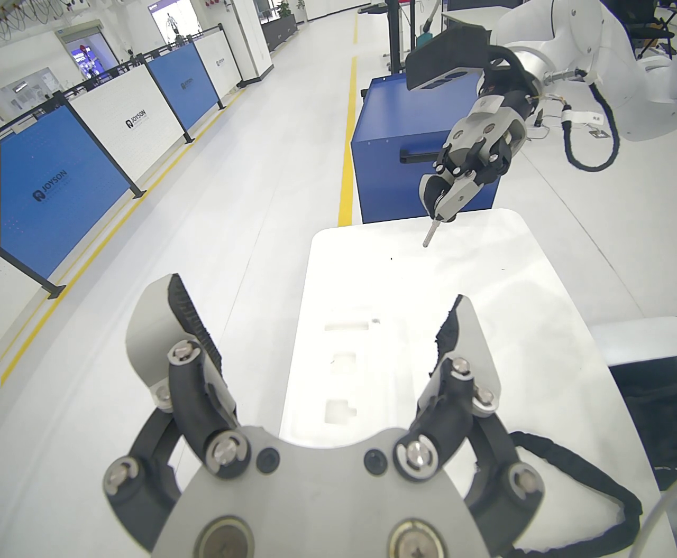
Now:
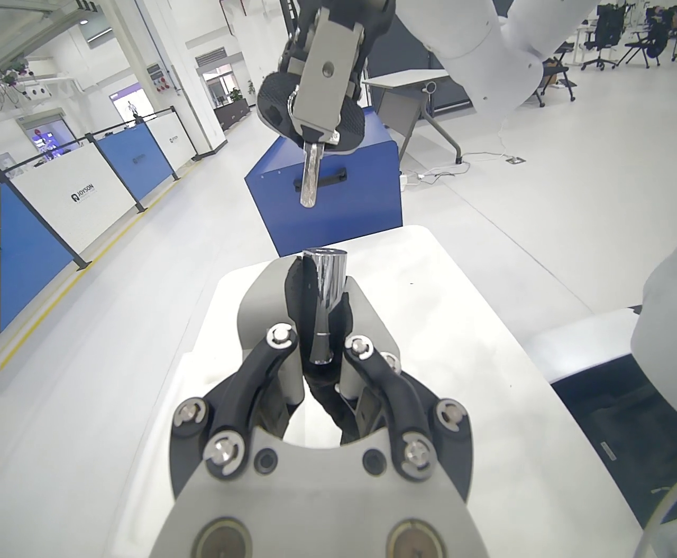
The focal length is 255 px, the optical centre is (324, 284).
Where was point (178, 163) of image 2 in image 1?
[223, 90]
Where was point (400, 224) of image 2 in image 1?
[490, 206]
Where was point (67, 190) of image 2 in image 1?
[122, 115]
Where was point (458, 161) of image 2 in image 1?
[537, 124]
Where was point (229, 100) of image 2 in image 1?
[275, 16]
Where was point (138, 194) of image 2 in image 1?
[186, 123]
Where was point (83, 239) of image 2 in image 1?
[138, 168]
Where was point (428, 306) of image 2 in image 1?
[517, 292]
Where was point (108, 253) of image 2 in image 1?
[161, 184]
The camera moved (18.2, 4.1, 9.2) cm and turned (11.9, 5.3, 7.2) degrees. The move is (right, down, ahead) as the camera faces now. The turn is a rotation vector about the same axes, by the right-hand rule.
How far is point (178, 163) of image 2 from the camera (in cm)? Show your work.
In image 1: (223, 90)
Lens distortion: too large to triangulate
Estimated depth ~ 489.3 cm
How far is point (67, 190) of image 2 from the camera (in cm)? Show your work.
In image 1: (122, 115)
Lens distortion: too large to triangulate
Estimated depth ~ 270.6 cm
